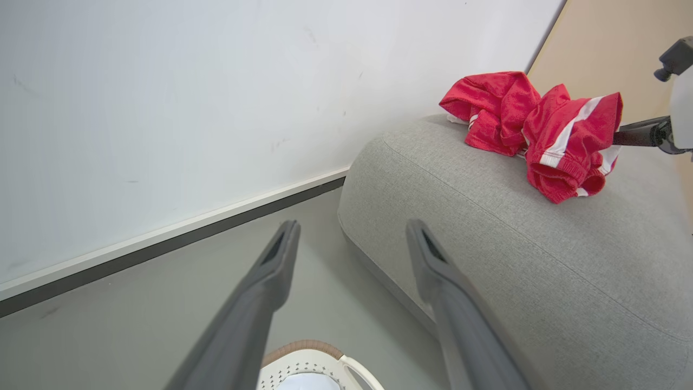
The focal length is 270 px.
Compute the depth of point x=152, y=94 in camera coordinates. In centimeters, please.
38.3 cm

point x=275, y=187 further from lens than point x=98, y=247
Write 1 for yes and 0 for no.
1

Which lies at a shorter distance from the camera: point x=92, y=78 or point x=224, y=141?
point x=92, y=78

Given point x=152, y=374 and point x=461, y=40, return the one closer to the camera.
point x=152, y=374

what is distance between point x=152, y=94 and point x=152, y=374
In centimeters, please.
42.6 cm

